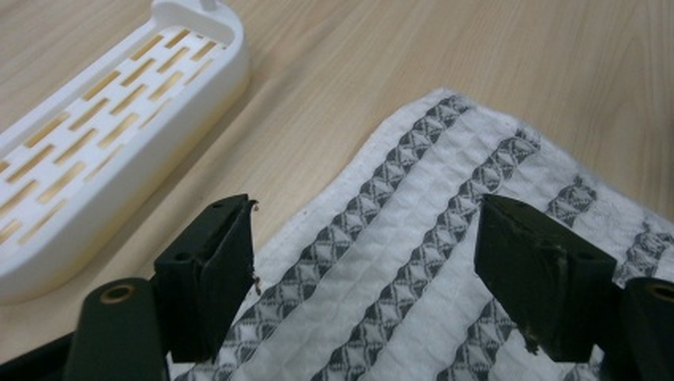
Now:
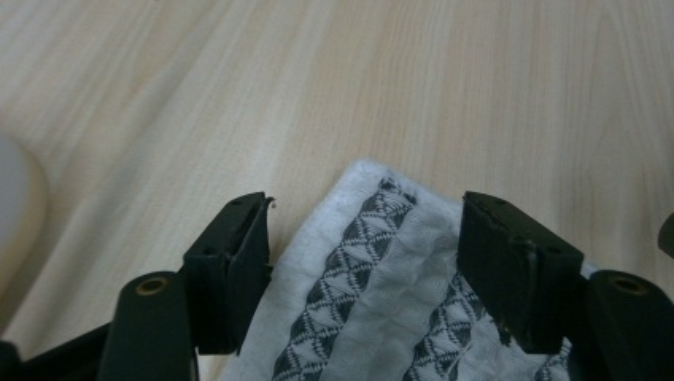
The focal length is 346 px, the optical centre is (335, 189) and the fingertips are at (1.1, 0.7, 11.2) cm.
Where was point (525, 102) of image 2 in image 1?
[561, 79]
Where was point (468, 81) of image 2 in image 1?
[521, 60]
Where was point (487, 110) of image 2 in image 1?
[531, 79]
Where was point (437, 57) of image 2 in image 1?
[502, 44]
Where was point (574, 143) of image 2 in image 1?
[593, 109]
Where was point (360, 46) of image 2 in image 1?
[449, 29]
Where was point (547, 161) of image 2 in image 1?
[570, 115]
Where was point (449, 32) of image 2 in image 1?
[512, 31]
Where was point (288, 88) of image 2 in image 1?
[398, 45]
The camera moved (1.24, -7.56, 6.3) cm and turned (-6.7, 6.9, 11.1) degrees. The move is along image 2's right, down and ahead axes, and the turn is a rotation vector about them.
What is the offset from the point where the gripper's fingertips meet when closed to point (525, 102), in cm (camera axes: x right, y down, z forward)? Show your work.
Same point in image 1: (561, 79)
Lens distortion: small
Without the rotation = (561, 79) rotated by (6.7, -6.9, -11.1) degrees = (487, 4)
Shift in y = 4 - 102 = -98 px
Pixels from centre = 4 - 189 = -185 px
Depth = (focal length · move down - pixels from centre · move ahead) / shift = (346 · (-7.56) - (-185) · 6.3) / (-98) = (-2615.76 - (-1165.5)) / (-98) = -1450.26 / (-98) = 14.8 cm
Right of the camera = (x - centre x) · depth / focal length = (525 - 335) · 14.8 / 346 = 8.1 cm
Down from the camera = (y - centre y) · depth / focal length = (102 - 189) · 14.8 / 346 = -3.7 cm
Offset = (right, down, depth) - fingertips = (8.1, -3.7, 14.8) - (1.1, 0.7, 11.2) = (7.0, -4.4, 3.6) cm
Between the fingers? no
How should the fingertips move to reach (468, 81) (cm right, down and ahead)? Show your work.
Same point in image 1: (521, 60)
Lens distortion: small
Without the rotation = (521, 60) rotated by (6.7, -6.9, -11.1) degrees = (448, -10)
Shift in y = -10 - 81 = -91 px
Pixels from centre = -10 - 189 = -199 px
Depth = (focal length · move down - pixels from centre · move ahead) / shift = (346 · (-7.56) - (-199) · 6.3) / (-91) = (-2615.76 - (-1253.7)) / (-91) = -1362.06 / (-91) = 15.0 cm
Right of the camera = (x - centre x) · depth / focal length = (468 - 335) · 15.0 / 346 = 5.8 cm
Down from the camera = (y - centre y) · depth / focal length = (81 - 189) · 15.0 / 346 = -4.7 cm
Offset = (right, down, depth) - fingertips = (5.8, -4.7, 15.0) - (1.1, 0.7, 11.2) = (4.7, -5.4, 3.8) cm
Between the fingers? no
